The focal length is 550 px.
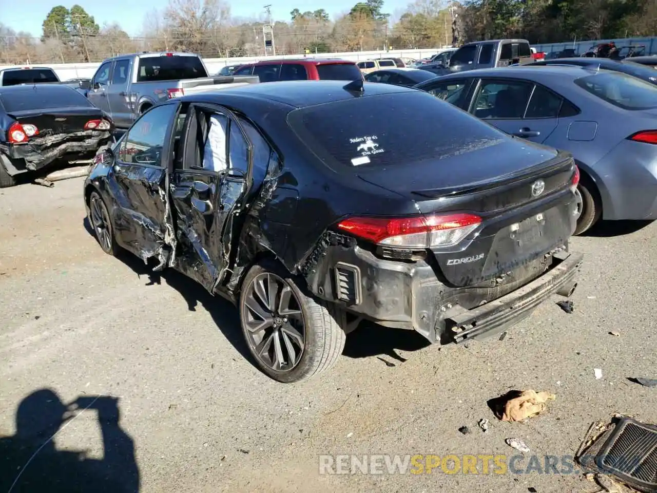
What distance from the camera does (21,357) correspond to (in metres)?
3.95

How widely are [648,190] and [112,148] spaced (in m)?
4.96

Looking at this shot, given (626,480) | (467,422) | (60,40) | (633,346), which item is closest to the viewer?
(626,480)

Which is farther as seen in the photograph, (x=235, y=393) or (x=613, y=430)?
(x=235, y=393)

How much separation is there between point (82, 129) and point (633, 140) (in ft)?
26.7

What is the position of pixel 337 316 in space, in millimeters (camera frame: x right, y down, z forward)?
(52, 406, 3164)

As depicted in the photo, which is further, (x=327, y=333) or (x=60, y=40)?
(x=60, y=40)

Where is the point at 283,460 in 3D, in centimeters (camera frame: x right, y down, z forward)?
(-23, 111, 283)

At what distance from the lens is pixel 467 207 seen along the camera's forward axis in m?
2.71

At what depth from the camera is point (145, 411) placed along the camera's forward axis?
10.7 ft

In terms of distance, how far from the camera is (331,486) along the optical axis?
8.69ft

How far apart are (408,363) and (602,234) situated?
322cm

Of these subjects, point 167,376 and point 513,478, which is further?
point 167,376

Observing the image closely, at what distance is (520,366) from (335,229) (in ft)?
5.33

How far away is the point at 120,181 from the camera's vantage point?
4895mm

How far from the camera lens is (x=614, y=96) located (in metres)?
5.44

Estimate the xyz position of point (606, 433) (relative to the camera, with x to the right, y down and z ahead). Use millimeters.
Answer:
(1453, 977, 2852)

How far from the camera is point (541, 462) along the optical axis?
2.70 m

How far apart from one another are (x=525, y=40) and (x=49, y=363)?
1715 centimetres

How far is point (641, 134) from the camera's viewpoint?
485cm

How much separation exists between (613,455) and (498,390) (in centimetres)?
71

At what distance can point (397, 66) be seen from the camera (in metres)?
29.1

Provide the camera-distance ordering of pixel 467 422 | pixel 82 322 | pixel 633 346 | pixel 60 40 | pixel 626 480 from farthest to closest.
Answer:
pixel 60 40
pixel 82 322
pixel 633 346
pixel 467 422
pixel 626 480
